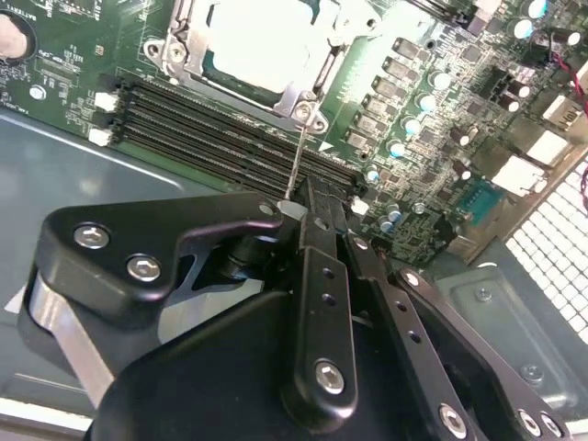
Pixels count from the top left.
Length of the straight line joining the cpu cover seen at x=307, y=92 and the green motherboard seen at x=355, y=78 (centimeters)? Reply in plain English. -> roughly 2.6 cm
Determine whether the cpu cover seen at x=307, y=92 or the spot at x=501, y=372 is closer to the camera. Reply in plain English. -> The nearer one is the spot at x=501, y=372.
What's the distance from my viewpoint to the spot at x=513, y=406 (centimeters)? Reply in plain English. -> 7.9 cm from the camera.
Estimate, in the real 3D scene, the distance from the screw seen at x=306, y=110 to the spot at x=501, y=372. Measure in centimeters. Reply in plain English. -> Looks like 14.9 cm.
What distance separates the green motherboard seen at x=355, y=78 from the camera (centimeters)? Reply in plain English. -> The depth is 19.0 cm.
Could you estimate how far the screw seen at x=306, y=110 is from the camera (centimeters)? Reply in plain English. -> 19.4 cm, roughly.
